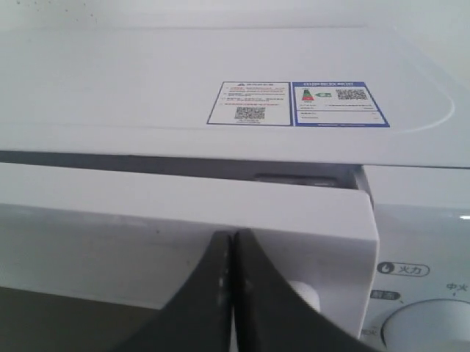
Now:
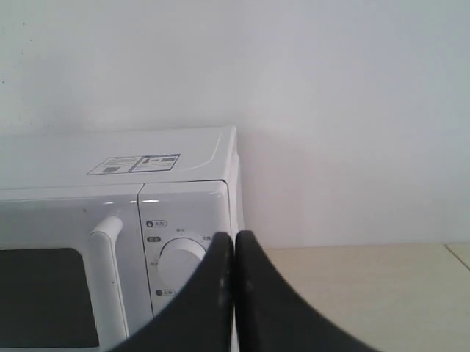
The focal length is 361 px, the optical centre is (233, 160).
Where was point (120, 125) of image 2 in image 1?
[202, 19]
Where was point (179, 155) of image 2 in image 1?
[365, 86]
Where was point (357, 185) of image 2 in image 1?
out of view
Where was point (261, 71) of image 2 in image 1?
out of view
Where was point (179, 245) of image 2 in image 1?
[455, 322]
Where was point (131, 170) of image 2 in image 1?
[295, 119]
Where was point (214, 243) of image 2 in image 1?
on the gripper
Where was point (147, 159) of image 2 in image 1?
[304, 91]
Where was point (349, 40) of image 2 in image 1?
out of view
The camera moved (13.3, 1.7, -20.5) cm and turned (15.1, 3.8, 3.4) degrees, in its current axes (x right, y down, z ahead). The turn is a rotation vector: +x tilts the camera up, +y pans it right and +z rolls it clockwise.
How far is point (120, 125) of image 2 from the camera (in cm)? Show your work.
In image 1: (202, 19)
Lens distortion: small
With the camera's turn undone = (202, 19) rotated by (-15.1, -3.8, -3.4) degrees = (175, 122)
Disparity in x = 175 - 120 = 55 px
Pixels from centre = 175 - 233 = -58 px
Depth = (focal length * move right - pixels from centre * move ahead) / disparity = (361 * 13.3 - (-58) * (-20.5)) / 55 = (4801.3 - 1189) / 55 = 3612.3 / 55 = 65.7 cm
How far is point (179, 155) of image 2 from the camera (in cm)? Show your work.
In image 1: (365, 86)
Lens distortion: small
With the camera's turn undone = (365, 86) rotated by (-15.1, -3.8, -3.4) degrees = (334, 176)
Disparity in x = 334 - 179 = 155 px
Pixels from centre = 334 - 233 = 101 px
Depth = (focal length * move right - pixels from centre * move ahead) / disparity = (361 * 13.3 - 101 * (-20.5)) / 155 = (4801.3 - (-2070.5)) / 155 = 6871.8 / 155 = 44.3 cm
